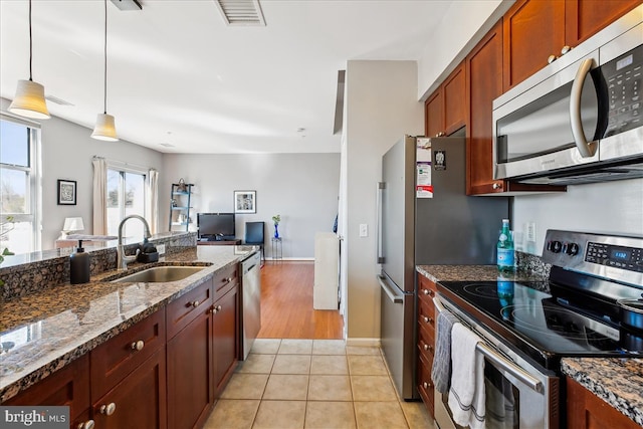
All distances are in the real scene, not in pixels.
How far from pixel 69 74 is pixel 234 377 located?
352 cm

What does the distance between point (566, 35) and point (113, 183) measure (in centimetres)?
721

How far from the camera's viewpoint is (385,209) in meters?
2.38

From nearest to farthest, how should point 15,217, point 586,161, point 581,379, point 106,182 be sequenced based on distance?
point 581,379 < point 586,161 < point 15,217 < point 106,182

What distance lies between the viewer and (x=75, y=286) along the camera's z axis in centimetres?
137

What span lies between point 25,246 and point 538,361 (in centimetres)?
587

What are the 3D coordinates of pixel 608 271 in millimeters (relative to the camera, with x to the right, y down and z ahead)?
(1129, 225, 1133)

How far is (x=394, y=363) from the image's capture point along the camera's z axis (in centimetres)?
207

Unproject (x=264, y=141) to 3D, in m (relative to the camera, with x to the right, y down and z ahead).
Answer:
(-1.20, -1.55, 6.09)

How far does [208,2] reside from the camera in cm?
198

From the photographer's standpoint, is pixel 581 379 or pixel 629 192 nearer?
pixel 581 379

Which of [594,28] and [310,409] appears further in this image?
[310,409]

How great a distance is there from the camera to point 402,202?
190 centimetres

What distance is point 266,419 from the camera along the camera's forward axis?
1.74 meters

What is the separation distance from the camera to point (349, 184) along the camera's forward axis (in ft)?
8.67

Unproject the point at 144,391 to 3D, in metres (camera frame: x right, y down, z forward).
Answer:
(-0.67, 0.67, 1.08)

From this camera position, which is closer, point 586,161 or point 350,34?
point 586,161

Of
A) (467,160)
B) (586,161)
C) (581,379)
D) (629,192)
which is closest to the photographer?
(581,379)

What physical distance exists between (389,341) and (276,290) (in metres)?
2.70

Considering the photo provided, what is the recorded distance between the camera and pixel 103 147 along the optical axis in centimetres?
552

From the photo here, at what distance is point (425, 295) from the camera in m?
1.75

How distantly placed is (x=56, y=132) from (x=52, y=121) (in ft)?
0.55

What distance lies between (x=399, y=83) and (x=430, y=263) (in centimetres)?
173
